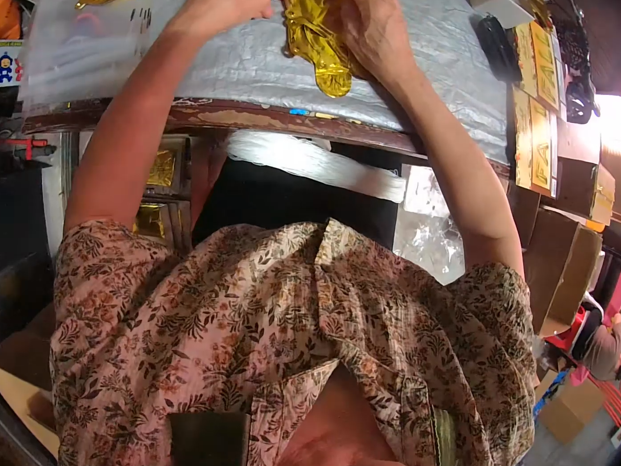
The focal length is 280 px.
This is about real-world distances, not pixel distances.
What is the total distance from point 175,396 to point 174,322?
6.9 cm

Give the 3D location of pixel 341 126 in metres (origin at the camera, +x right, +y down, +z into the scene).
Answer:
(0.037, -0.115, 0.283)

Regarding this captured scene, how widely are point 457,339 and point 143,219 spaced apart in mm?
839

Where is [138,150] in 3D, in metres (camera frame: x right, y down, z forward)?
(-0.151, -0.073, 0.201)

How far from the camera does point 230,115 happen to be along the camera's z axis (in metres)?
0.259

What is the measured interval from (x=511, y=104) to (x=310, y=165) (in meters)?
0.385

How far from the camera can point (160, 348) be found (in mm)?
169

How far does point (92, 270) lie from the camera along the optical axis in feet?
0.550

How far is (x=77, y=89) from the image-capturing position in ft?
0.705

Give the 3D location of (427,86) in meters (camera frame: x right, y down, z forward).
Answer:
(0.138, -0.158, 0.256)

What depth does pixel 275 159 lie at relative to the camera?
0.451m

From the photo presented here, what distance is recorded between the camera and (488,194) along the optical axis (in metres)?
0.264

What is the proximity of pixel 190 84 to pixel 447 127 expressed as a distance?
285 mm

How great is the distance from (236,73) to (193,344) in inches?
10.65

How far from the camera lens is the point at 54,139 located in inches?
26.70

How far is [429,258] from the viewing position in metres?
1.245

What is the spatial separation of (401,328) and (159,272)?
0.817ft

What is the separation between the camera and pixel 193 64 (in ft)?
0.802
